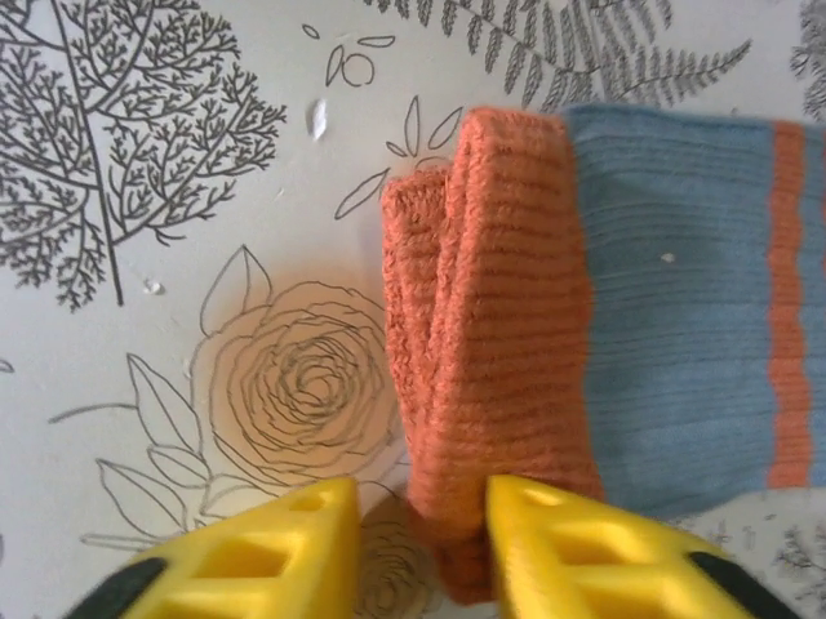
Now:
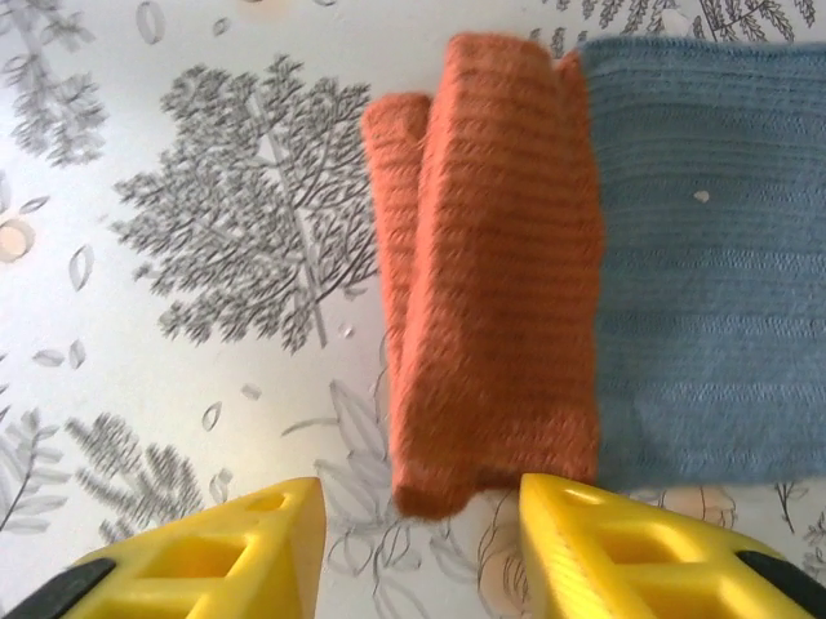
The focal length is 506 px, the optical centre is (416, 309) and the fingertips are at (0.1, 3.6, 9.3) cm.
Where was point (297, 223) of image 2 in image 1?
[90, 134]
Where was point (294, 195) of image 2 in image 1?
[88, 94]
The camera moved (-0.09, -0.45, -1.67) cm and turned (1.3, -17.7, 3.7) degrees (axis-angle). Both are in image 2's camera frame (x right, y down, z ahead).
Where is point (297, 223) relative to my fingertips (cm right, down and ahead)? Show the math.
In image 1: (90, 134)
Lens distortion: small
Without the rotation = (90, 134) rotated by (-1.3, 17.7, -3.7) degrees = (272, 183)
Disparity in y = 183 − 223 = -40 px
Pixels from centre = 183 − 309 = -126 px
Depth = (focal length × move down − pixels from centre × move ahead) / disparity = (506 × (-0.45) − (-126) × (-1.67)) / (-40) = (-227.7 − 210.42) / (-40) = -438.12 / (-40) = 11.0 cm
Right of the camera = (x − centre x) × depth / focal length = (297 − 416) × 11.0 / 506 = -2.6 cm
Down from the camera = (y − centre y) × depth / focal length = (223 − 309) × 11.0 / 506 = -1.9 cm
From the fingertips = (right, down, depth) − fingertips = (-2.6, -1.9, 11.0) − (0.1, 3.6, 9.3) = (-2.7, -5.5, 1.7) cm
Between the fingers? no
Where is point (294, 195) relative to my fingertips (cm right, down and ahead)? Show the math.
In image 1: (88, 94)
Lens distortion: small
Without the rotation = (88, 94) rotated by (-1.3, 17.7, -3.7) degrees = (269, 149)
Disparity in y = 149 − 195 = -46 px
Pixels from centre = 149 − 309 = -160 px
Depth = (focal length × move down − pixels from centre × move ahead) / disparity = (506 × (-0.45) − (-160) × (-1.67)) / (-46) = (-227.7 − 267.2) / (-46) = -494.9 / (-46) = 10.8 cm
Right of the camera = (x − centre x) × depth / focal length = (294 − 416) × 10.8 / 506 = -2.6 cm
Down from the camera = (y − centre y) × depth / focal length = (195 − 309) × 10.8 / 506 = -2.4 cm
From the fingertips = (right, down, depth) − fingertips = (-2.6, -2.4, 10.8) − (0.1, 3.6, 9.3) = (-2.7, -6.0, 1.5) cm
Between the fingers? no
